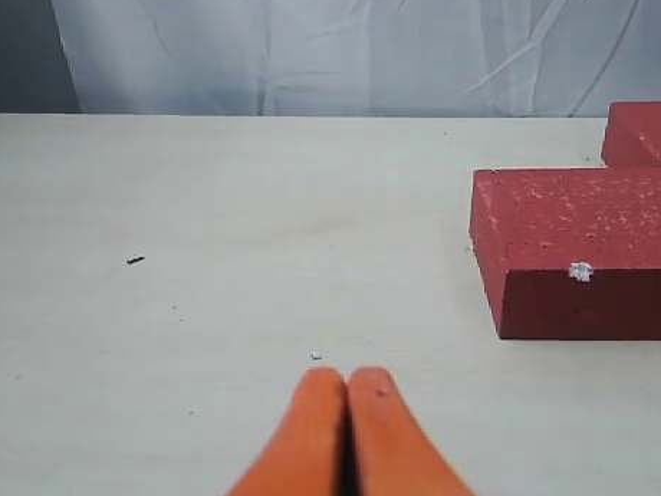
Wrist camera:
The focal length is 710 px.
- the surface at <178, 304> depth from viewpoint: 43.8 cm.
- true distance the surface at <59, 302> to the surface at <176, 137>: 24.8 cm.
- depth of the surface at <176, 137>: 64.8 cm.
